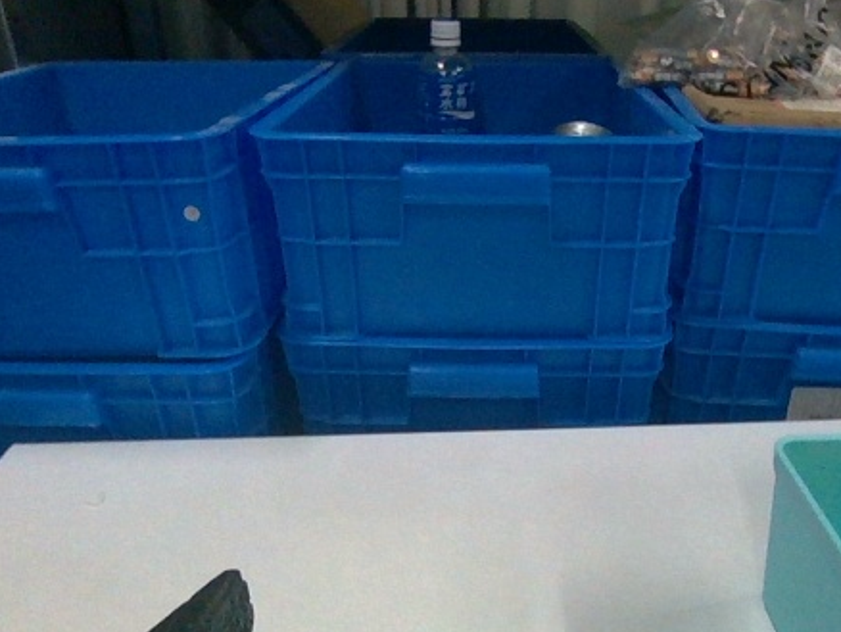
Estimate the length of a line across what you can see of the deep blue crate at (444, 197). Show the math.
Real size ≈ 28.6 cm
Edges: (275, 197), (676, 197)
Apparent size = 676 − 275 = 401 px
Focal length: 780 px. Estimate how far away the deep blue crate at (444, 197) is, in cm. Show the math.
Distance from the camera = focal length × real size ÷ apparent size = 780 × 28.6 ÷ 401 = 55.6 cm
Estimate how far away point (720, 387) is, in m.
0.678
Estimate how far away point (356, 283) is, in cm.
58.3
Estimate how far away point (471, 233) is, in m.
0.563
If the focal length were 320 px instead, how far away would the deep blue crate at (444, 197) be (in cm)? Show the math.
Distance from the camera = focal length × real size ÷ apparent size = 320 × 28.6 ÷ 401 = 22.8 cm
